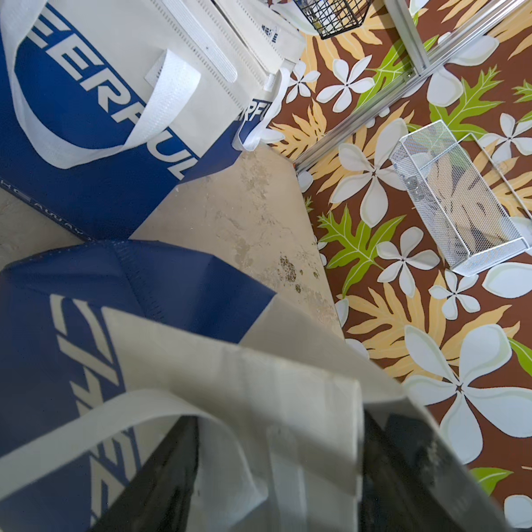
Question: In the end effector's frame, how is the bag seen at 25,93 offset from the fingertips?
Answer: 19.8 cm left; 9.2 cm up; 20.2 cm forward

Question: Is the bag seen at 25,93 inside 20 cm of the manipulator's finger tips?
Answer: no

